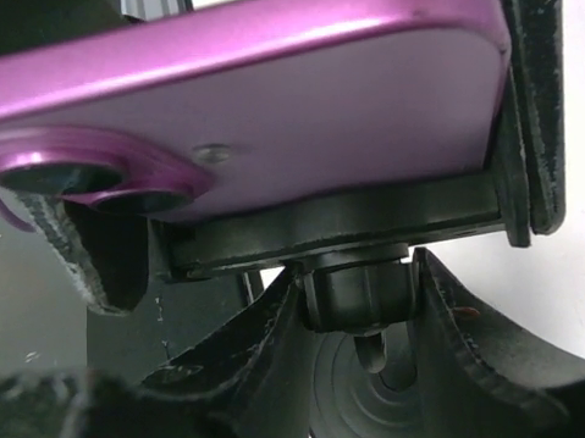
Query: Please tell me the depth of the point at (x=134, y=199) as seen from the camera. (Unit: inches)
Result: Estimated at 3.6 inches.
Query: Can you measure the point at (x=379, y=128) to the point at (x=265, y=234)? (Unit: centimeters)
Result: 4.4 centimeters or so.
